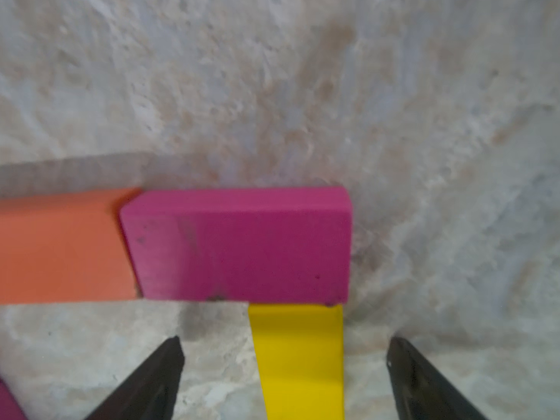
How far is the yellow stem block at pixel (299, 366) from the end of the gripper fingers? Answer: roughly 5 mm
